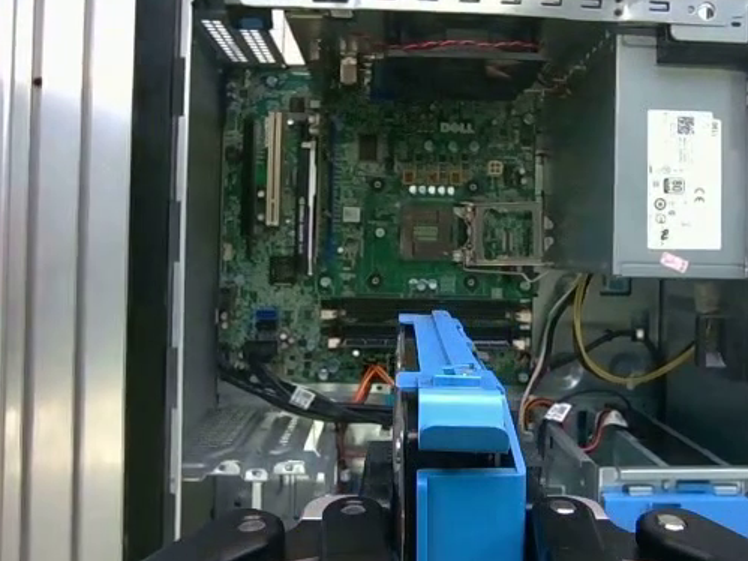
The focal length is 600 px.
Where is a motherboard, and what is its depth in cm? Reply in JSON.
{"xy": [371, 210], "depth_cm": 46.6}
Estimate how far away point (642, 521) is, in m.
0.12
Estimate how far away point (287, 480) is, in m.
0.32
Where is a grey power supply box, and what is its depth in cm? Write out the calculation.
Pixel: (649, 165)
Endpoints: (649, 36), (649, 276)
Size in the image = 276 - 36 = 240 px
Actual size ≈ 13.5 cm
Depth = focal length × actual size / size in the image = 600 × 13.5 / 240 = 33.8 cm
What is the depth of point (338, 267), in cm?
46.3
